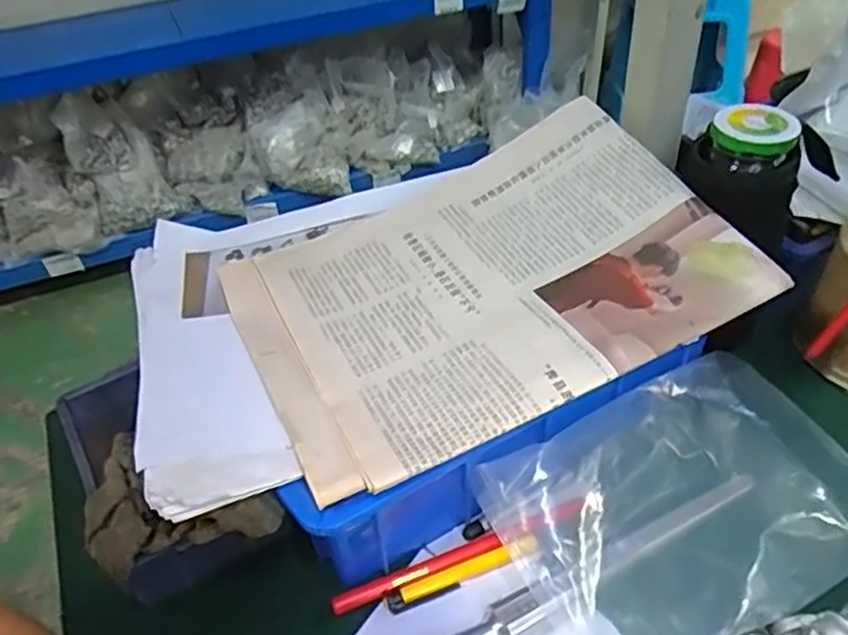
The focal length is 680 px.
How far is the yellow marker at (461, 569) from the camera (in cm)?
37.7
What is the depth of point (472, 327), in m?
0.372
